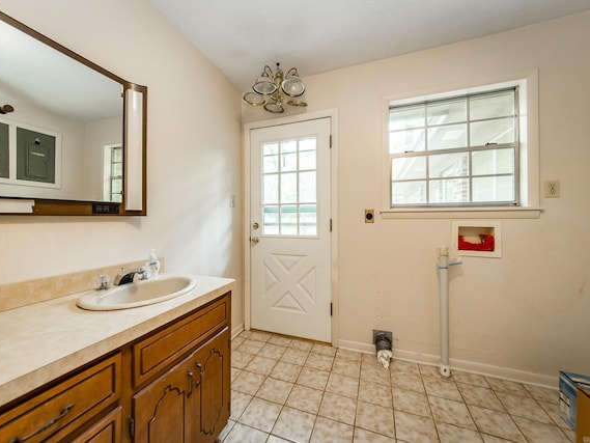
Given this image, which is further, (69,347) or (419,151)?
(419,151)

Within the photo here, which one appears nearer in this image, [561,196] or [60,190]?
[60,190]

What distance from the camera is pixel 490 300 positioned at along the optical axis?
1.78m

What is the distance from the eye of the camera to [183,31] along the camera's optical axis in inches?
63.4

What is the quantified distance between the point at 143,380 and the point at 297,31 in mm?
2142

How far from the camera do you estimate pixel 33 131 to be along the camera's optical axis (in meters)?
0.88

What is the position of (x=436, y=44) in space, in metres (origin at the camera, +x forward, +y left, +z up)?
(1.83, -1.06, 1.35)

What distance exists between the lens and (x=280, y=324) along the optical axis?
2270mm

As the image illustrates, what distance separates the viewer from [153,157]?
1.40 metres

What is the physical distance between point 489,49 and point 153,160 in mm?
2465

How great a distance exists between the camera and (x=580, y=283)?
1.64 metres

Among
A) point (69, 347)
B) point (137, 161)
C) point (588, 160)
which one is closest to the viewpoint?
point (69, 347)

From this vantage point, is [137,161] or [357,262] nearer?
[137,161]

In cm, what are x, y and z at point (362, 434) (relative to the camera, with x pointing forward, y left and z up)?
(126, -35, -113)

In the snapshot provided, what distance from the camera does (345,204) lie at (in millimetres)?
2081

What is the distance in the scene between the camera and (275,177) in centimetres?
227

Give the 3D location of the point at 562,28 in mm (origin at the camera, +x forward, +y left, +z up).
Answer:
(1645, -1760, 1277)

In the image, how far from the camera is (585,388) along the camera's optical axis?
4.31 ft

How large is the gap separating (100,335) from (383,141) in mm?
2097

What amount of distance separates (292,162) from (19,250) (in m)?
1.86

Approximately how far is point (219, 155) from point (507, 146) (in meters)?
2.26

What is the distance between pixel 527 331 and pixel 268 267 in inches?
78.8

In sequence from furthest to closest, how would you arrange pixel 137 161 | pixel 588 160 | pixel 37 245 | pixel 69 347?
pixel 588 160
pixel 137 161
pixel 37 245
pixel 69 347
